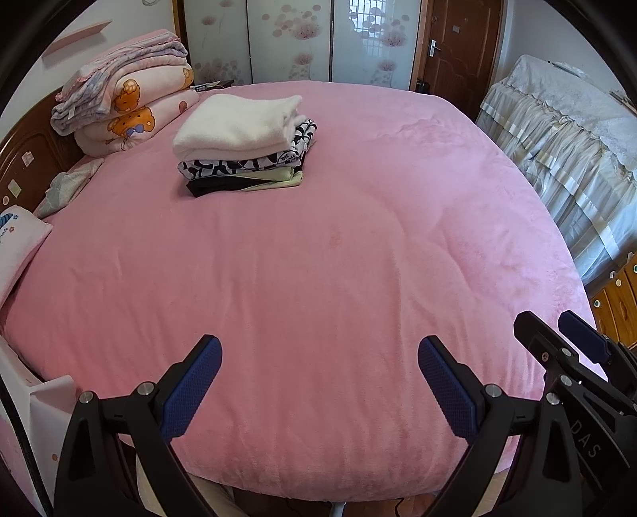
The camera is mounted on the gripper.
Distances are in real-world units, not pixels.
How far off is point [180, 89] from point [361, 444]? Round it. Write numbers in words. sixty-two inches
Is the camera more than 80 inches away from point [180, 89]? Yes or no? no
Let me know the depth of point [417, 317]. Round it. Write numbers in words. thirteen inches
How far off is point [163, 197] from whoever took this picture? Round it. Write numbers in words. twenty inches
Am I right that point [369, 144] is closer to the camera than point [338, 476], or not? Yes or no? no
